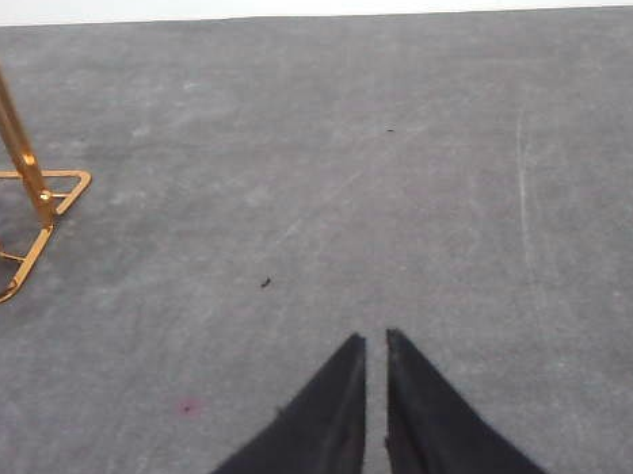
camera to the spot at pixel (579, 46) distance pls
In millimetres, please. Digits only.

554

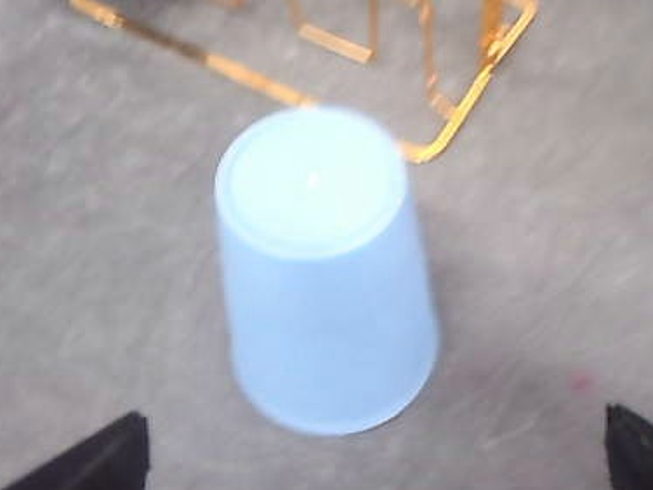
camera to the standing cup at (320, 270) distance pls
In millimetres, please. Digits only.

222

